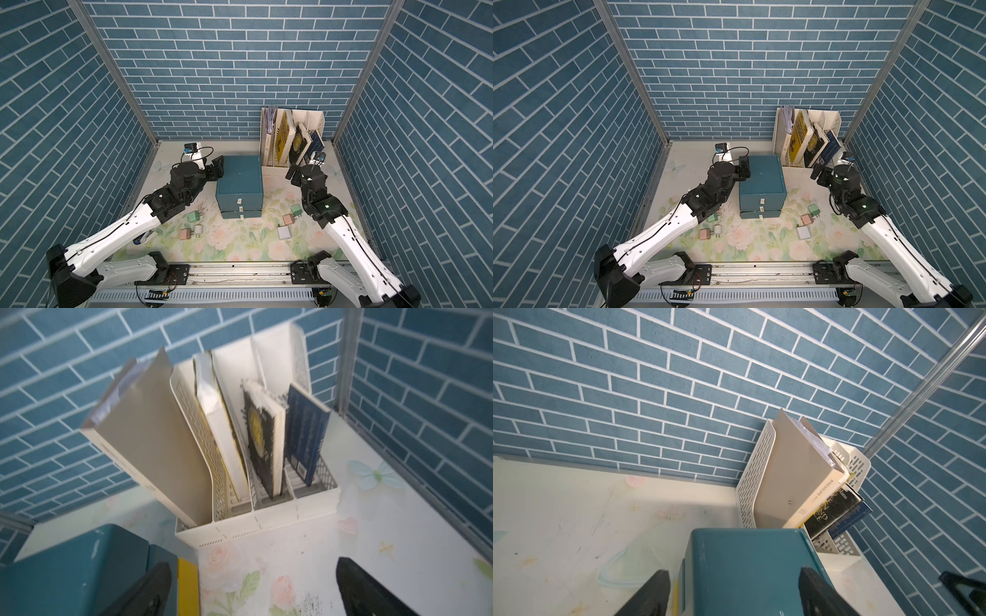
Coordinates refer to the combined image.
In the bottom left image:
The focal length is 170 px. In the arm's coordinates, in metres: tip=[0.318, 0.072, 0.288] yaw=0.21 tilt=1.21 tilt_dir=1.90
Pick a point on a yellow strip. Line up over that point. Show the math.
Yellow strip: pixel (187, 585)
Spot straight below the gripper: (296, 611)
Offset right in the picture ≈ -0.191 m
Offset up in the picture ≈ 0.035 m
Picture right, in the arm's axes = (cos(yaw), sin(yaw)) = (cos(0.21), sin(0.21)) = (0.978, 0.208)
Picture up, in the arm's axes = (-sin(yaw), cos(yaw)) = (-0.208, 0.978)
Move = offset right * picture right + offset up * picture up = -0.191 * (0.978, 0.208) + 0.035 * (-0.208, 0.978) = (-0.194, -0.005) m
Goal = tip + move = (0.318, 0.072) + (-0.194, -0.005) = (0.124, 0.067) m
Length of the move = sqrt((-0.194)^2 + (-0.005)^2) = 0.194 m
Lined up to begin with (within 0.02 m)? 0.194 >= 0.02, so no
